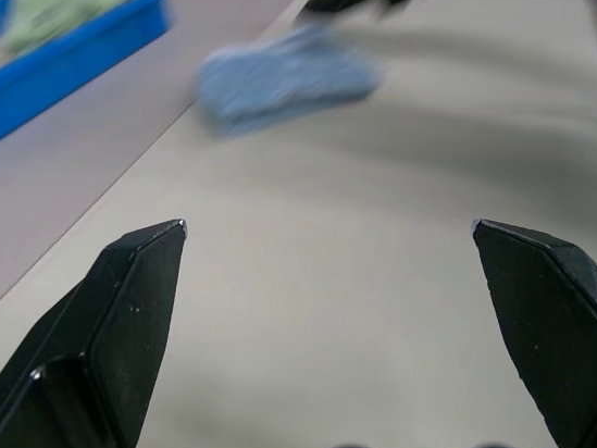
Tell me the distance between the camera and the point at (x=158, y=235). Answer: 8.5 cm
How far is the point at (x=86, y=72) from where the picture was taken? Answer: 47.0 cm
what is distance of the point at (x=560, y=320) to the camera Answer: 7.1 cm
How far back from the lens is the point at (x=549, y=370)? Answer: 7.5 cm
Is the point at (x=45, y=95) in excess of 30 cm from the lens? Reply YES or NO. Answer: YES
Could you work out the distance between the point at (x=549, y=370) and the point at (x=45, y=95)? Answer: 50.0 cm
